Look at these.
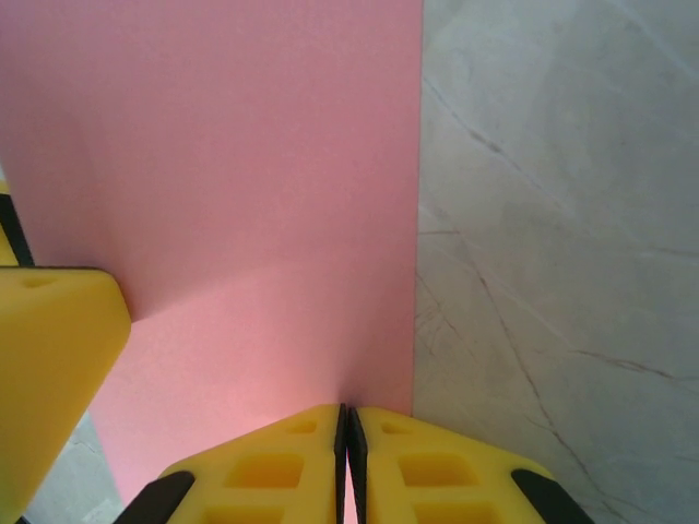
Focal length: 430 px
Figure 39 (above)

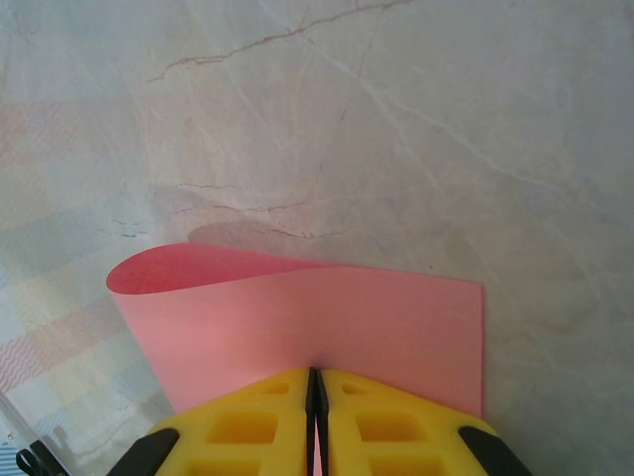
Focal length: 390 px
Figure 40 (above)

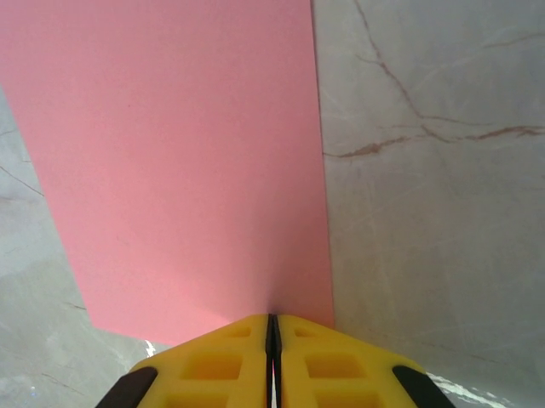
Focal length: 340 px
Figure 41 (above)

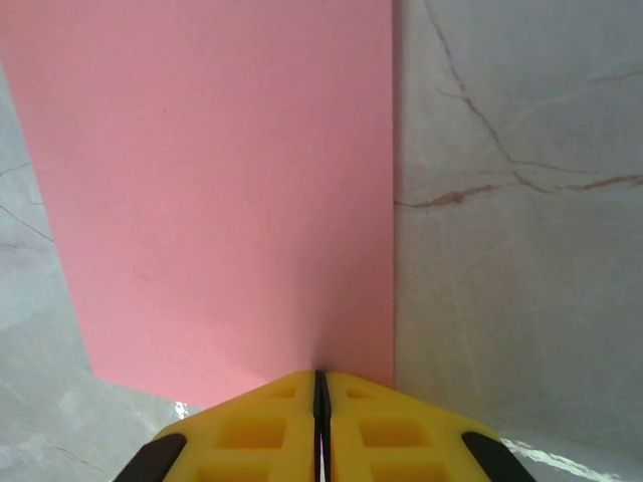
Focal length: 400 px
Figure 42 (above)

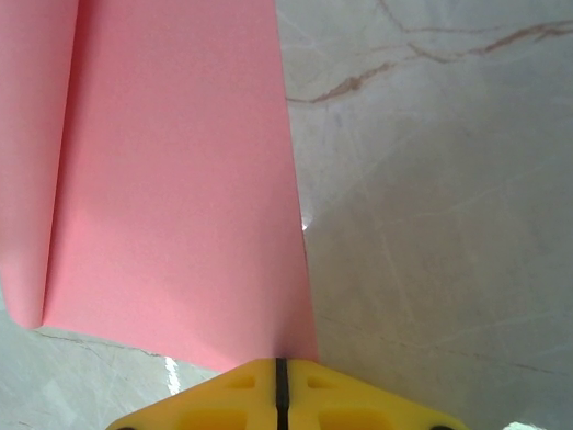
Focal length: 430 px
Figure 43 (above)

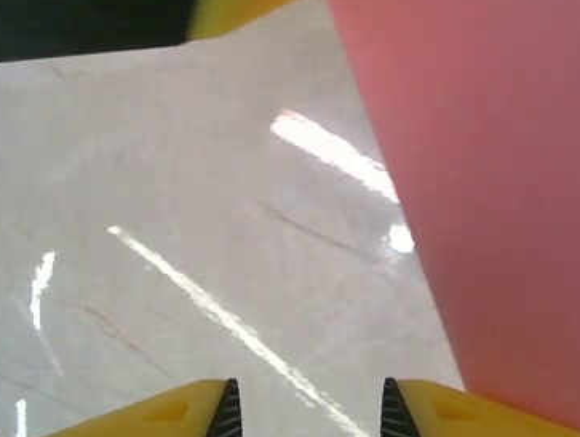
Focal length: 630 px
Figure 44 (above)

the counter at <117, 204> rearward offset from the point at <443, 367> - 4.0 centimeters
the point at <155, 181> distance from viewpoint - 14.8 centimeters
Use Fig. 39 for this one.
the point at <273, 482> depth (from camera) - 7.1 centimeters
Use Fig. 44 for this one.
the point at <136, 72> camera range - 14.1 centimeters
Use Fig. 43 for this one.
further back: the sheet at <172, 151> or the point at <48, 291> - the point at <48, 291>
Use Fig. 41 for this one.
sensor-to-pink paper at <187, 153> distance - 8.3 centimeters
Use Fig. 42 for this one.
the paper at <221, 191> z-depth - 8.2 centimeters
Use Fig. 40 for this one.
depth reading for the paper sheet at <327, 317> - 8.1 centimeters
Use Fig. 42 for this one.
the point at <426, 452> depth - 5.7 centimeters
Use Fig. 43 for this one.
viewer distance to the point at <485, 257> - 6.3 centimeters
